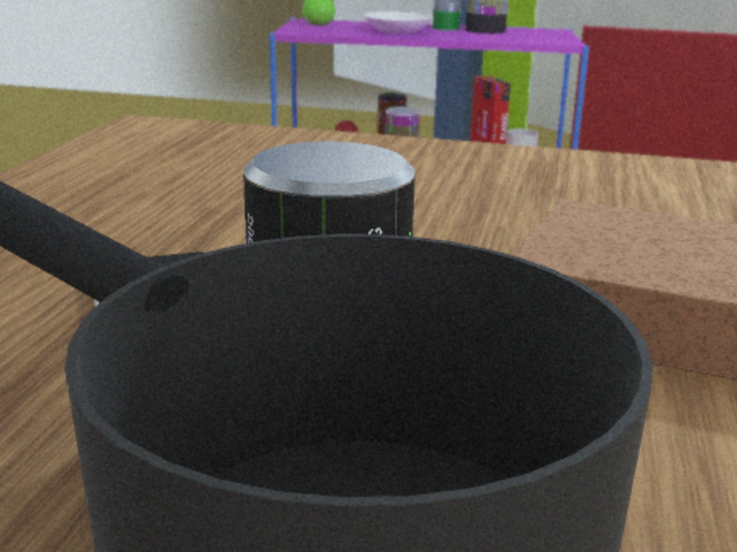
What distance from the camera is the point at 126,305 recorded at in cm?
29.6

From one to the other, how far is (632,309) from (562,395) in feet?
0.47

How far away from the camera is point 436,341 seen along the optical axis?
35.7 cm

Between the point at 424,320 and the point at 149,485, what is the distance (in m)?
0.17

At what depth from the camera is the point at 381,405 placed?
1.223 ft

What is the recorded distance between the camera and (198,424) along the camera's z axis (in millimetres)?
343

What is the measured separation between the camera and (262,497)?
19.6 centimetres

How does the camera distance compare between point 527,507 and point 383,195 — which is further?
point 383,195

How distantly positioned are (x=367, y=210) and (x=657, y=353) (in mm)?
183

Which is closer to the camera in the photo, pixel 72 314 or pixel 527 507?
pixel 527 507

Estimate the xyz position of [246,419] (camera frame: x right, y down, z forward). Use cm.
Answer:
(-4.8, 5.7, 35.9)

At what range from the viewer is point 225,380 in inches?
13.65

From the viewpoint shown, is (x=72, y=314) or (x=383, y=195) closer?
(x=383, y=195)

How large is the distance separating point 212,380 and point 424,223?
1.085 feet

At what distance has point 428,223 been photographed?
64.9 cm

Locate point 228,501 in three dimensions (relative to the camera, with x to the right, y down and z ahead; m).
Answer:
(-0.031, 0.050, 0.199)

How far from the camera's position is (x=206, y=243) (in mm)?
602
